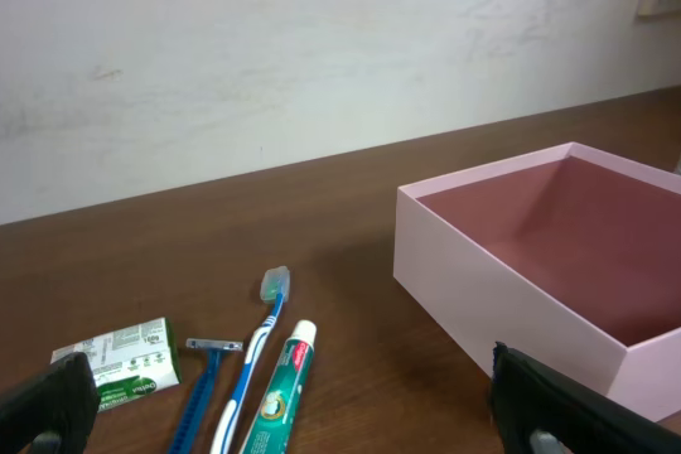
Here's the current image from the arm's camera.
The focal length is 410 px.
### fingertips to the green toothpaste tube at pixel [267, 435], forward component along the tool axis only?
About 9 cm.

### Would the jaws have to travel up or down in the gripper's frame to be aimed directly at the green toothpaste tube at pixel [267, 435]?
Down.

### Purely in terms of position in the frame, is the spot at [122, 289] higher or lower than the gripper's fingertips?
Higher.

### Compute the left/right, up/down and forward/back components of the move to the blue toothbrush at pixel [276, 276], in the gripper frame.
Left 2 cm, then down 13 cm, then forward 25 cm.

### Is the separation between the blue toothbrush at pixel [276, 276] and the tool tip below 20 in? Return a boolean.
True

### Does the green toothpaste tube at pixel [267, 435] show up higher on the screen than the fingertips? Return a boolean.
False.

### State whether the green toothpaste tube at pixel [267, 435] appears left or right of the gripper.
Left.

